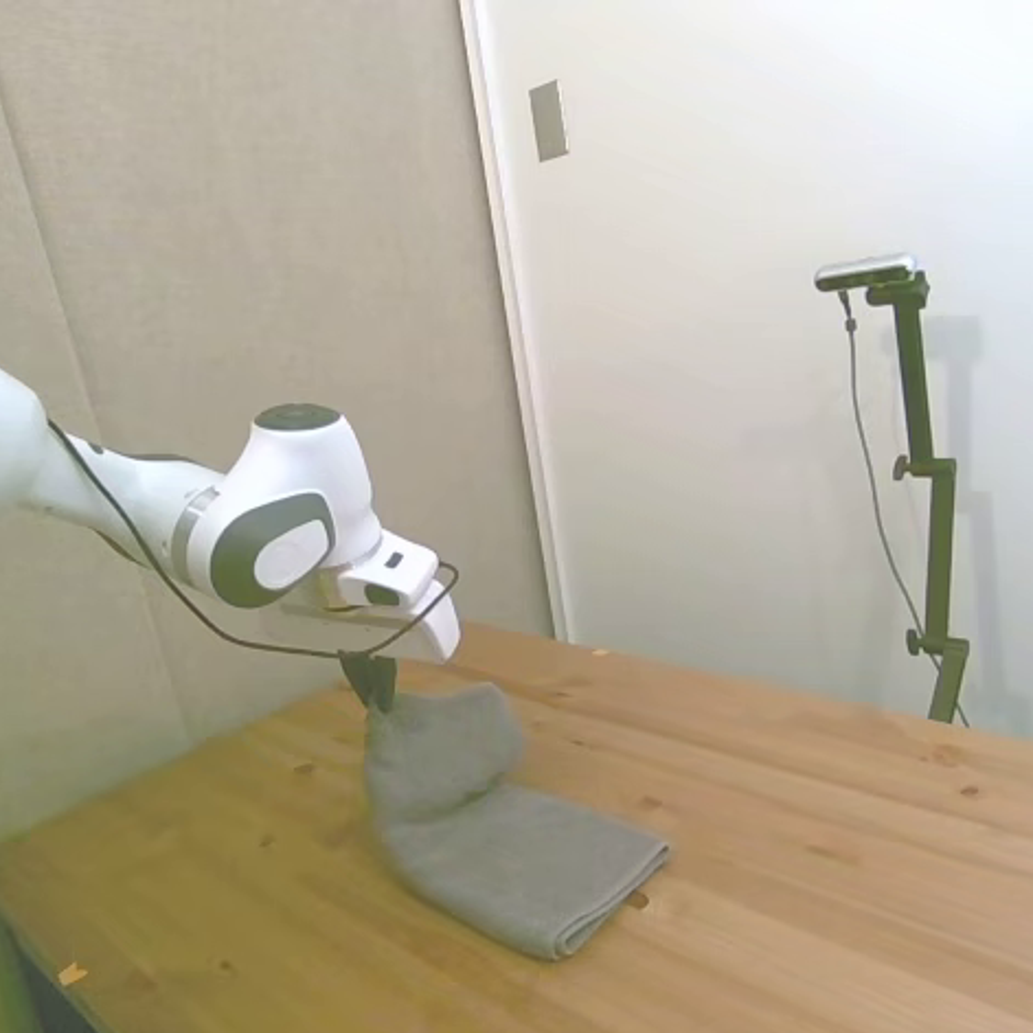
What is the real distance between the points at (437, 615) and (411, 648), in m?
0.052
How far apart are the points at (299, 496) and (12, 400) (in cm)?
22.1
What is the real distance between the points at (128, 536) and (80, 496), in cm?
5.3
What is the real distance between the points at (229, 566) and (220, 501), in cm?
5.3
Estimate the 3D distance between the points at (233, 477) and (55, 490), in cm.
12.0
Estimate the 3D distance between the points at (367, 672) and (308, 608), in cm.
9.4
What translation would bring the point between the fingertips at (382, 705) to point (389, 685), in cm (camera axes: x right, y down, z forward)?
1.3, -2.5, -2.4
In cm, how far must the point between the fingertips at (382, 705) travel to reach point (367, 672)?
5.4
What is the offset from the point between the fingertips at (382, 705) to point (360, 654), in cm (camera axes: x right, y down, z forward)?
-0.9, -6.1, -5.2
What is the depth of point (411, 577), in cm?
76.6
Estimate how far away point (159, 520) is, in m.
0.670
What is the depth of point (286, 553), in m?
0.669
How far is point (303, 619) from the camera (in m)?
0.830
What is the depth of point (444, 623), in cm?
79.6
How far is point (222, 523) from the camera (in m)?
0.643
